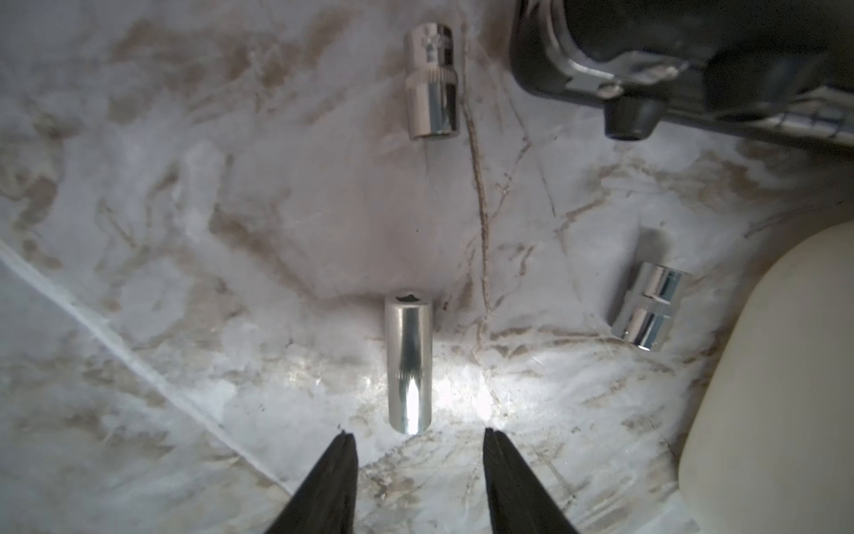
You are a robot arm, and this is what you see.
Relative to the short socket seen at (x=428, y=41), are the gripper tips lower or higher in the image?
Lower
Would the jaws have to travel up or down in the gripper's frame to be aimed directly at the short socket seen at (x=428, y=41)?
Up
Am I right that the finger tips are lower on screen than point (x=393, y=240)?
Yes
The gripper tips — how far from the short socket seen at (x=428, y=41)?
About 11 cm
